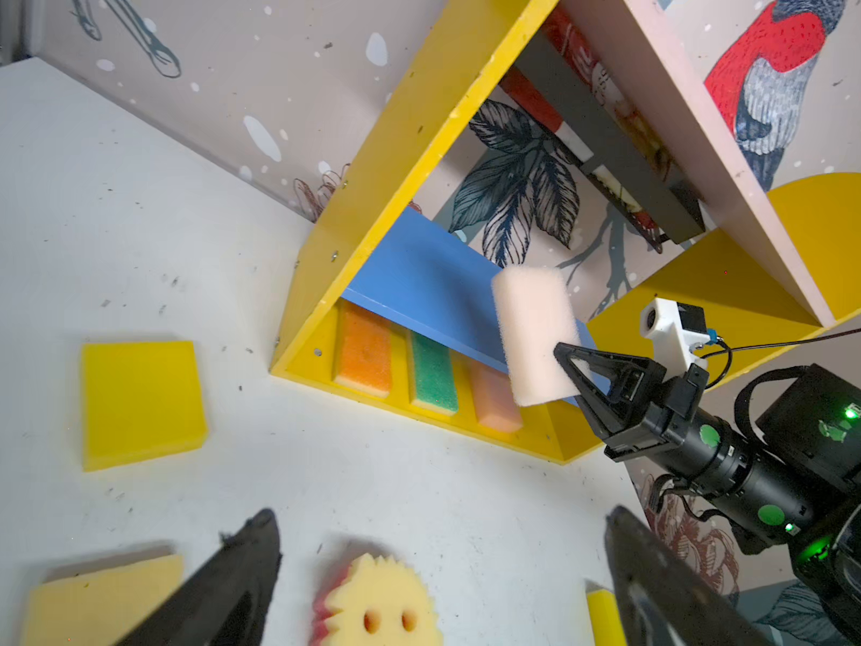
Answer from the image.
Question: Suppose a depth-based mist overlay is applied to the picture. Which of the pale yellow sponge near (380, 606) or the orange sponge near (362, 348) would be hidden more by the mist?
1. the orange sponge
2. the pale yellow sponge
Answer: 1. the orange sponge

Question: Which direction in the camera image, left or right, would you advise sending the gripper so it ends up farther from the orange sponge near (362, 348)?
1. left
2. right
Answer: 2. right

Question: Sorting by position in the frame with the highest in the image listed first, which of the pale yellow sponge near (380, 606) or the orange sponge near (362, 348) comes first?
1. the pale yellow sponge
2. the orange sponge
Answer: 2. the orange sponge

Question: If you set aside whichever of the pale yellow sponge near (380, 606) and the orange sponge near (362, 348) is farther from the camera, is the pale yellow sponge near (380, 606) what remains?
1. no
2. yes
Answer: 2. yes

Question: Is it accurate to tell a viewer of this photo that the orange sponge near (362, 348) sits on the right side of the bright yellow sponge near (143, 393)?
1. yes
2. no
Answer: 1. yes

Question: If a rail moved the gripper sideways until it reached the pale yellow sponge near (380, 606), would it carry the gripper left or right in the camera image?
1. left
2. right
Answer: 1. left

